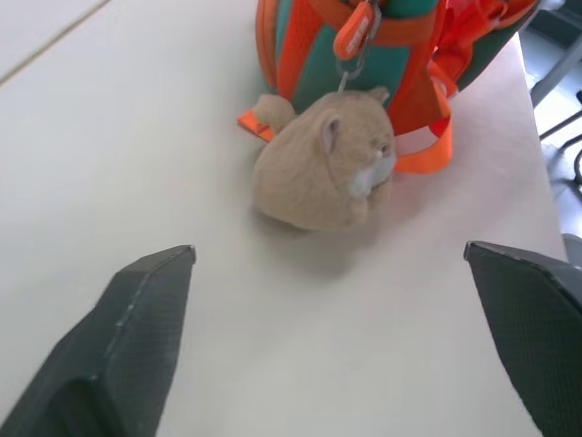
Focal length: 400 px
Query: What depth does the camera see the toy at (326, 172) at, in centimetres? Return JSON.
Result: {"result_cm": 18.0}
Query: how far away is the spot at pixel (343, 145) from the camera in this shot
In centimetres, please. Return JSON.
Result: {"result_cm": 18.0}
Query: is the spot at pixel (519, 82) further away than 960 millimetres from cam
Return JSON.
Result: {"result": false}
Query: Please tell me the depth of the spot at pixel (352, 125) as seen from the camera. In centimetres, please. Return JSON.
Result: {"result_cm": 18.2}
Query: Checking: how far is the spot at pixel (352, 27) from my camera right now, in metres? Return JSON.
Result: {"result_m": 0.161}
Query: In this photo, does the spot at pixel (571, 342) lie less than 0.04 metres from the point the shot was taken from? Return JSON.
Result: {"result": false}
